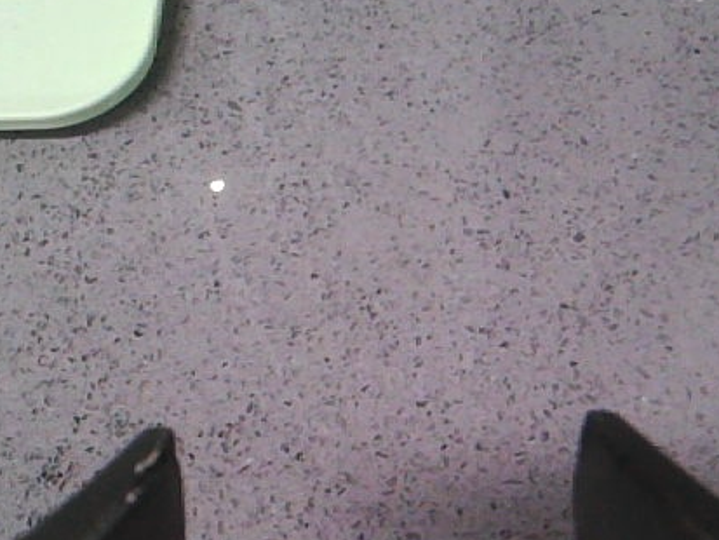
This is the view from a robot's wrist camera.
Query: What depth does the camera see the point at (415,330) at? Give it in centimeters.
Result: 25.3 cm from the camera.
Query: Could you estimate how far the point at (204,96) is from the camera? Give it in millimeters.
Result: I'd say 301 mm.
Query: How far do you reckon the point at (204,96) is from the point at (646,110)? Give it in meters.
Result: Roughly 0.151 m in a straight line.
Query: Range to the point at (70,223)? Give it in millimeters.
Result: Looks like 280 mm.
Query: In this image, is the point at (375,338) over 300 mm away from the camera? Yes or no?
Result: no
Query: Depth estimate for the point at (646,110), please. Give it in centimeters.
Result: That's 28.4 cm.
